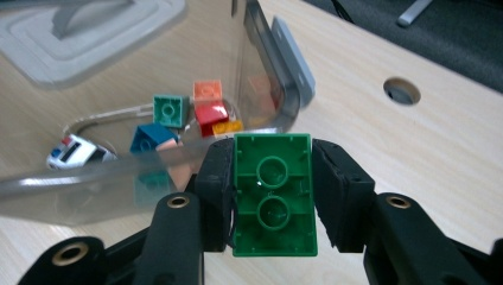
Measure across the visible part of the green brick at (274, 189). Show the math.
Actual size ≈ 4.4 cm
Edge pixels: (274, 134), (274, 255)
Size in pixels = 255 - 134 = 121 px
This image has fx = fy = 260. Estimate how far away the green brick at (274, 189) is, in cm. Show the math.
Depth = focal length · actual size / size in pixels = 260 · 4.4 / 121 = 9.5 cm
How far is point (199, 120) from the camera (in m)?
0.264
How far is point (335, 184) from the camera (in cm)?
7.7
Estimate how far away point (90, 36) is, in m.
0.352
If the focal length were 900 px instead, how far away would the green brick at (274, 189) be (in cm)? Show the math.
Depth = focal length · actual size / size in pixels = 900 · 4.4 / 121 = 32.7 cm
